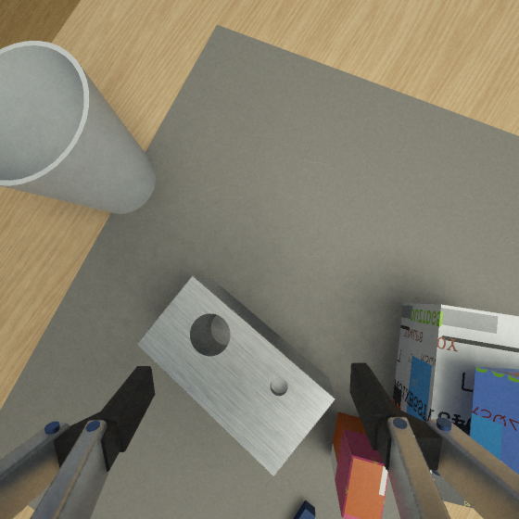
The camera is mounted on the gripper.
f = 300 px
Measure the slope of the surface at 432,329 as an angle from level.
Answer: approx. 90 degrees
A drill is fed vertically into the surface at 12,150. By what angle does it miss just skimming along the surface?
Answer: approx. 7 degrees
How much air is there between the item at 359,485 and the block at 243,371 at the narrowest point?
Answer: approx. 19 millimetres
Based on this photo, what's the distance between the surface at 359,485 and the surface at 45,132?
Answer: approx. 303 millimetres
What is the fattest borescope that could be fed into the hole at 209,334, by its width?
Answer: approx. 27 millimetres
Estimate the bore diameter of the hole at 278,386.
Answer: approx. 11 millimetres
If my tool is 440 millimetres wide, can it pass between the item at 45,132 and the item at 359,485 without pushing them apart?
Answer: nope
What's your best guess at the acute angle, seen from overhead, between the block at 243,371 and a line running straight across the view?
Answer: approx. 39 degrees
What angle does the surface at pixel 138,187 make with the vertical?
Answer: approx. 7 degrees
